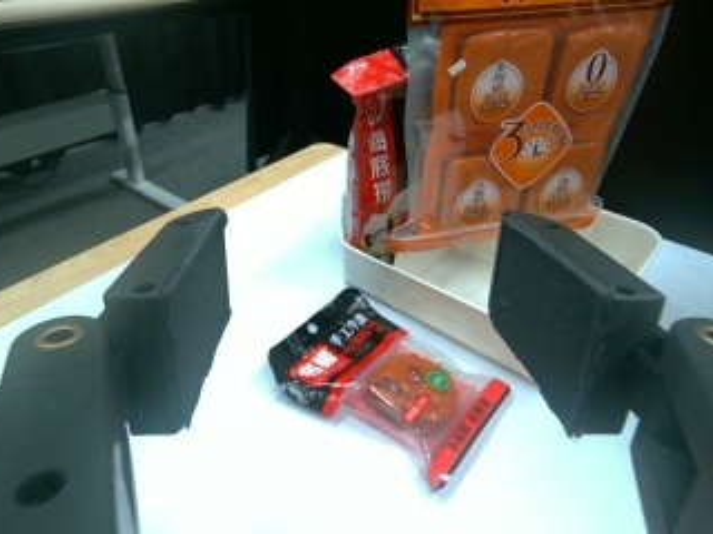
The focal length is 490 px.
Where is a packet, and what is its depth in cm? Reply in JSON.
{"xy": [353, 366], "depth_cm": 35.6}
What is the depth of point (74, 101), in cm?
167.5
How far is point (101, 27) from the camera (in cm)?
110.8
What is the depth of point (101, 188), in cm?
196.7
